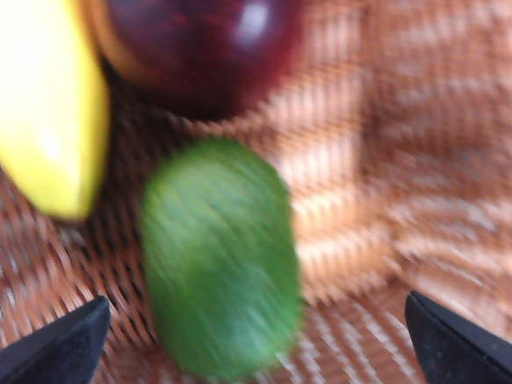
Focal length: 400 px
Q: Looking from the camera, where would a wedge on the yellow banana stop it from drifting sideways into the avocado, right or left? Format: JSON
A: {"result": "right"}
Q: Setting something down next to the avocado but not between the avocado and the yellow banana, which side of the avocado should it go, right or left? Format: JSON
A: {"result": "right"}
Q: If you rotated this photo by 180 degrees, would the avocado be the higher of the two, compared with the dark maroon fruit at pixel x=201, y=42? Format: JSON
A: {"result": "yes"}
